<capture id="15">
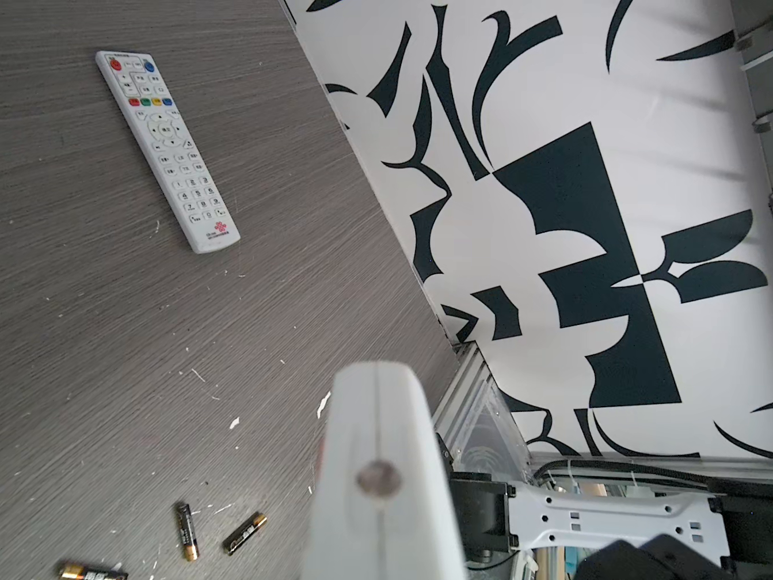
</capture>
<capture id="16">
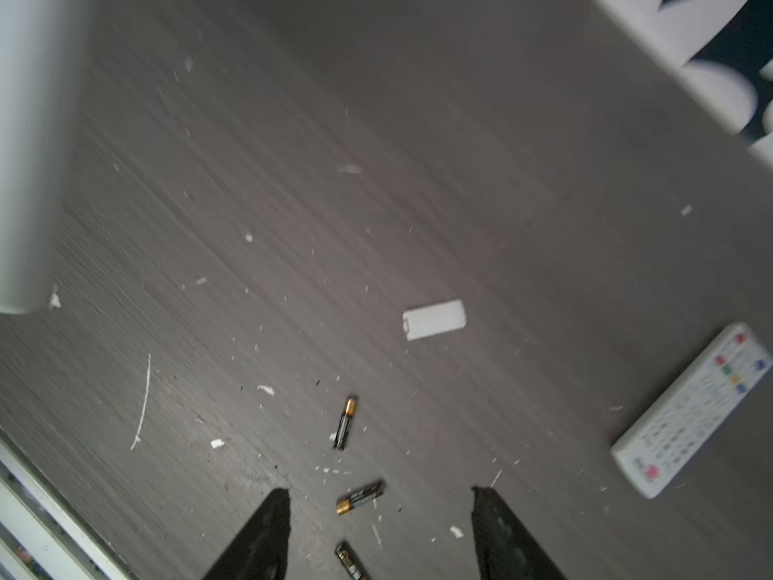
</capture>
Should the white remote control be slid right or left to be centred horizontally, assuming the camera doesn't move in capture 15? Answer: Right.
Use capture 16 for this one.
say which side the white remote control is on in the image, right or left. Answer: Right.
